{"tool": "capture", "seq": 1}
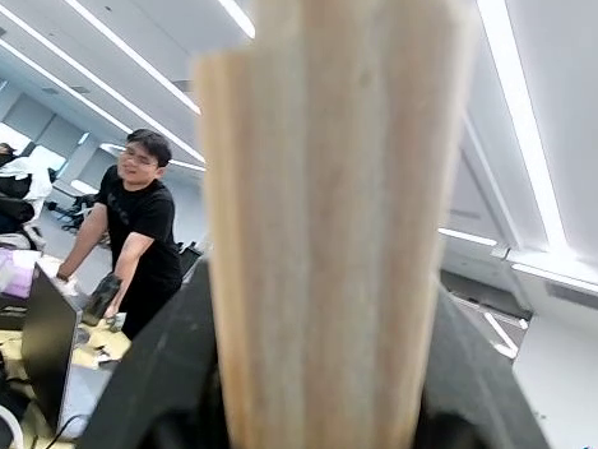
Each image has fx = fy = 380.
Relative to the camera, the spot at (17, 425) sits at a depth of 672mm.
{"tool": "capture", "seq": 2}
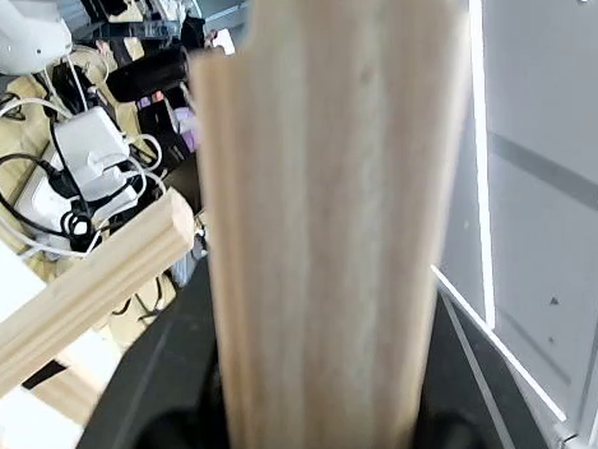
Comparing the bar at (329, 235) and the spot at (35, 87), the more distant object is the spot at (35, 87).
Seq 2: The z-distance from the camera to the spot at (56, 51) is 480mm.
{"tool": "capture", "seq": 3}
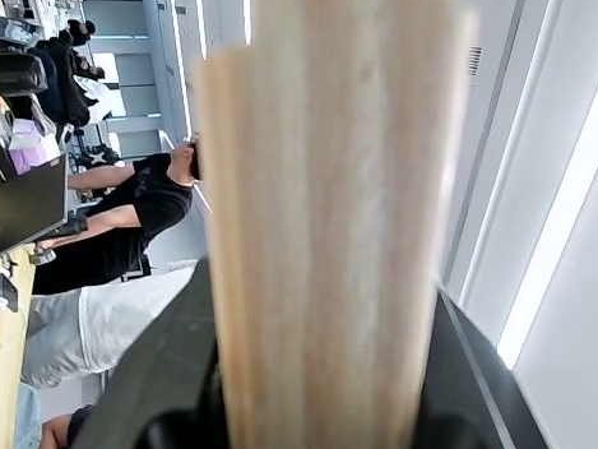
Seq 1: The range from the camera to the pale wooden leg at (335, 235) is 53mm.
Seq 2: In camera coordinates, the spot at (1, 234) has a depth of 428mm.
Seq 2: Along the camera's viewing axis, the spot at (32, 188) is 476mm out.
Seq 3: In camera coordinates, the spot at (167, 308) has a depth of 70mm.
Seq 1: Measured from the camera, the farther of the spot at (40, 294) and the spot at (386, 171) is the spot at (40, 294).
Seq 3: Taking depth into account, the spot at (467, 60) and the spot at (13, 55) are 1106mm apart.
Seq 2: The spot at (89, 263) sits 166mm from the camera.
